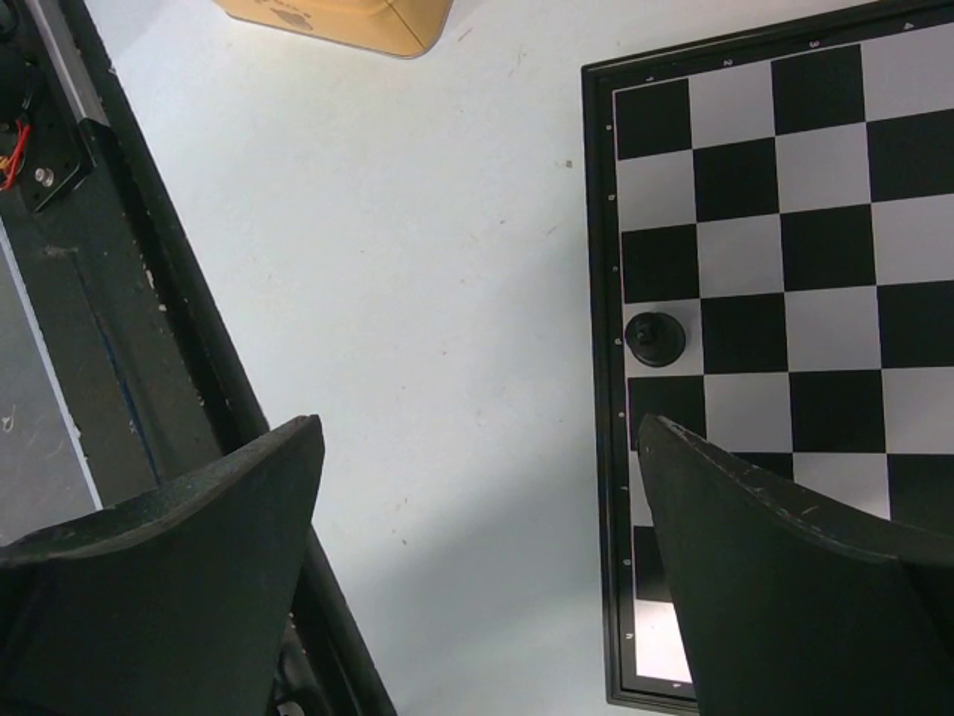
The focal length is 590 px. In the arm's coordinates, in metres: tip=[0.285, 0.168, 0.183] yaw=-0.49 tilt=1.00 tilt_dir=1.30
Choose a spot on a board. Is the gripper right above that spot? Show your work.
Board: at (790, 224)
Where the gripper would land: (586, 415)
Offset right in the image ≈ 0.097 m
Offset up in the image ≈ 0.084 m
Image right, in the arm's axes = (cos(yaw), sin(yaw)) = (cos(-0.49), sin(-0.49)) = (0.882, -0.471)
Image up, in the arm's axes = (-sin(yaw), cos(yaw)) = (0.471, 0.882)
Move = offset right * image right + offset up * image up = 0.097 * (0.882, -0.471) + 0.084 * (0.471, 0.882) = (0.125, 0.028) m
Target = tip + move = (0.285, 0.168) + (0.125, 0.028) = (0.410, 0.196) m
Length of the move = sqrt(0.125^2 + 0.028^2) = 0.128 m
Lined up (within 0.02 m)? 0.128 >= 0.02, so no
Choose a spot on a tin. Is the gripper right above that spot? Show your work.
Tin: at (345, 23)
Where the gripper would land: (586, 415)
Offset right in the image ≈ -0.125 m
Offset up in the image ≈ 0.224 m
Image right, in the arm's axes = (cos(yaw), sin(yaw)) = (cos(-0.49), sin(-0.49)) = (0.882, -0.471)
Image up, in the arm's axes = (-sin(yaw), cos(yaw)) = (0.471, 0.882)
Move = offset right * image right + offset up * image up = -0.125 * (0.882, -0.471) + 0.224 * (0.471, 0.882) = (-0.005, 0.256) m
Target = tip + move = (0.285, 0.168) + (-0.005, 0.256) = (0.280, 0.424) m
Length of the move = sqrt((-0.005)^2 + 0.256^2) = 0.256 m
Lined up (within 0.02 m)? 0.256 >= 0.02, so no
